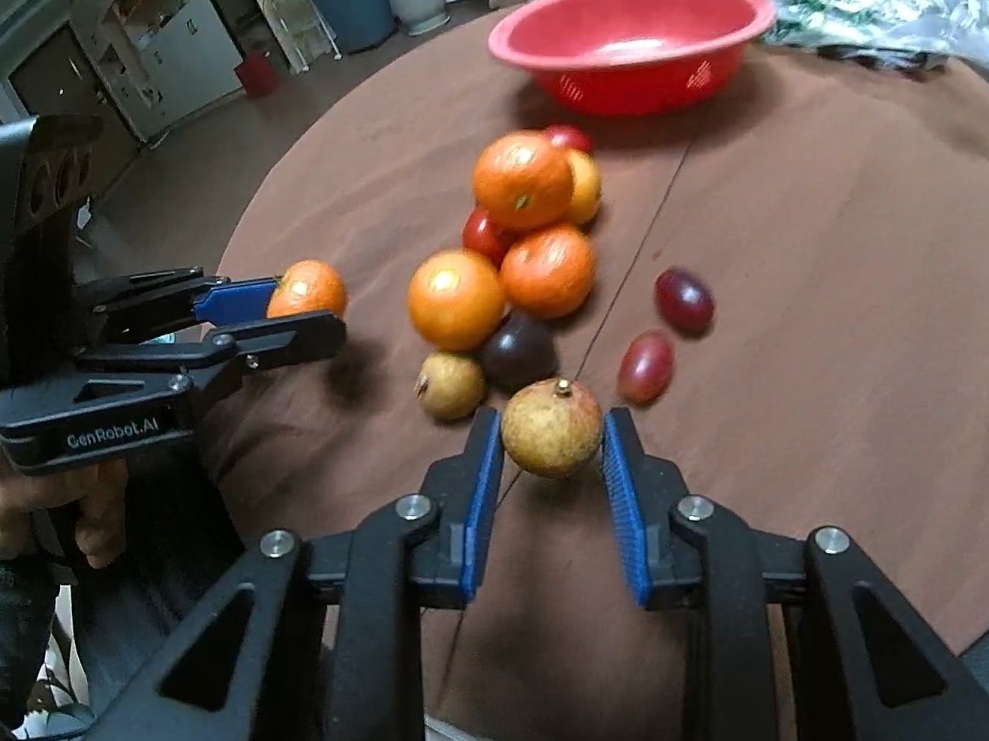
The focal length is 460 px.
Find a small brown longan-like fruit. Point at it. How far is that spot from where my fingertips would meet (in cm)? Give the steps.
Where the fingertips would meet: at (555, 432), depth ≈ 12.9 cm
Small brown longan-like fruit: at (552, 427), depth ≈ 11.0 cm
Ahead = object depth − fingertip depth = 11.0 − 12.9 = -1.9 cm
Right of the fingertips ≈ -0.1 cm
Down from the fingertips ≈ -0.7 cm
Distance = √(ahead² + right² + down²) = √((-1.9)² + (-0.1)² + (-0.7)²) = 2.0 cm
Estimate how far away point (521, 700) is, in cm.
10.6
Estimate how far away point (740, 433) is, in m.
0.144
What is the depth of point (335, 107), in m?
0.431
